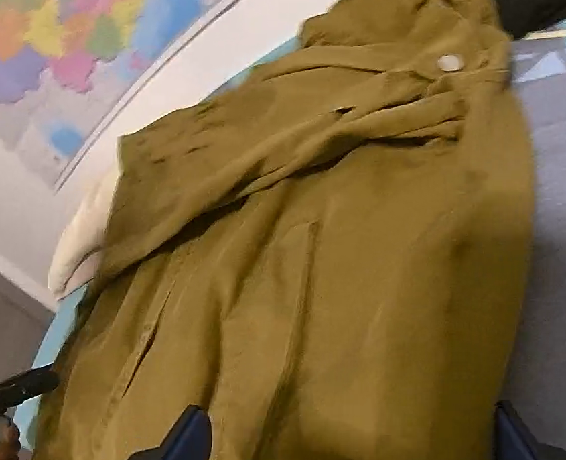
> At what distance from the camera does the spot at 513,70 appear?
0.208 meters from the camera.
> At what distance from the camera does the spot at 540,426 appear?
0.089 meters from the camera.
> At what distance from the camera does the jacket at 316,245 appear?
0.198 meters from the camera.
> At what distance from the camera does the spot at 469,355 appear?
0.110 meters from the camera.
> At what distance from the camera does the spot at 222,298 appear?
0.222 meters from the camera.
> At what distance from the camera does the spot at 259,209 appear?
0.256 meters from the camera.
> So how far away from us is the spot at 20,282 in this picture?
Approximately 1.448 meters.
